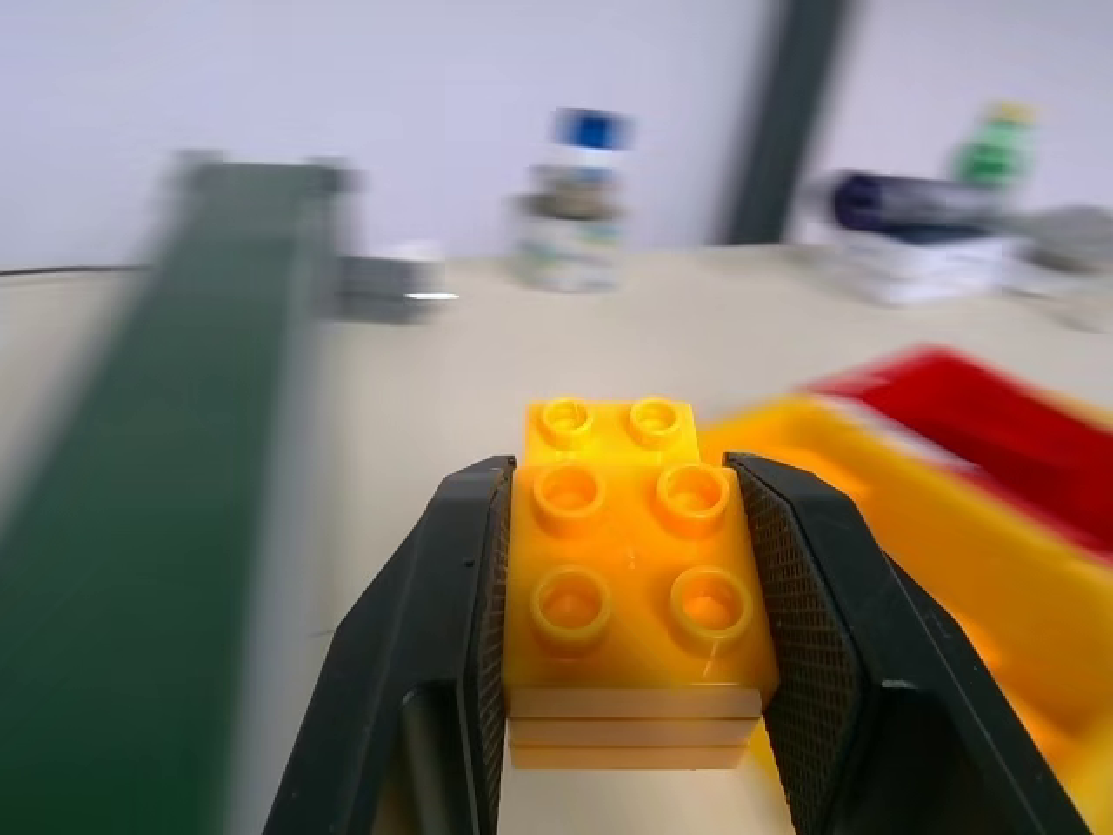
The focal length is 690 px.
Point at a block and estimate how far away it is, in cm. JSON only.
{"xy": [630, 583], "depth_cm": 8.3}
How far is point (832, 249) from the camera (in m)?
0.670
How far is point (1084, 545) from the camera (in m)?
0.234
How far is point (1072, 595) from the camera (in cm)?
22.8
